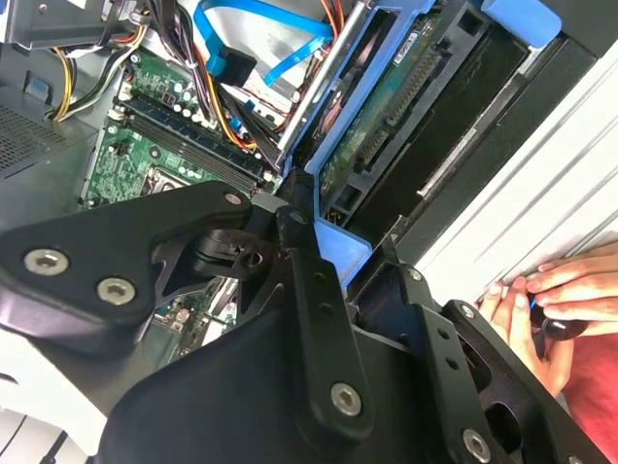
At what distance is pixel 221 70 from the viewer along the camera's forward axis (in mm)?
156

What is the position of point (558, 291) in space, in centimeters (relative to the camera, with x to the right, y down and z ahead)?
(25.8, 6.1, 39.5)

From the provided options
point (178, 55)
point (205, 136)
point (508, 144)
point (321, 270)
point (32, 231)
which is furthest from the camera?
point (205, 136)

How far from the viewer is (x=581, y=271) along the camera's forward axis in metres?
0.385

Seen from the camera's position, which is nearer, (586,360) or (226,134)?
(226,134)

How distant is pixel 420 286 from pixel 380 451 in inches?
2.52

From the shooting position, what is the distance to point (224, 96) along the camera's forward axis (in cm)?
29.4

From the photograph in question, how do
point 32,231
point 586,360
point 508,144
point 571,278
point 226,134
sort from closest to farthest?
1. point 32,231
2. point 508,144
3. point 226,134
4. point 571,278
5. point 586,360

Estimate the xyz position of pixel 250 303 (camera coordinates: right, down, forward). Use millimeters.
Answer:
(-17, 20, 109)

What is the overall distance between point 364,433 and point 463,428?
0.022 metres

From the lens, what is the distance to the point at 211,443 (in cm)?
5.7

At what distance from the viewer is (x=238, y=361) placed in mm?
71

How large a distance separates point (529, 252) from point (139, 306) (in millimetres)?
446

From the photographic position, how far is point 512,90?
0.184 meters

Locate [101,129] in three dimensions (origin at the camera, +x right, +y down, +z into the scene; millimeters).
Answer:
(-204, -100, 375)

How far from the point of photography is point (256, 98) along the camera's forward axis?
300 millimetres

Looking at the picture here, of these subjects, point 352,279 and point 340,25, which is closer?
point 352,279

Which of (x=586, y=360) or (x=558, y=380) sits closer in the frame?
(x=558, y=380)

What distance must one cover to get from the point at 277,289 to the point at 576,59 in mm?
174

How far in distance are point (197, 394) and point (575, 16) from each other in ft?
0.671

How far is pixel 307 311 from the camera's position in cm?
8.0

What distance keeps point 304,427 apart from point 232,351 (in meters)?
0.019

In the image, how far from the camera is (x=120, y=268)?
7.2 centimetres
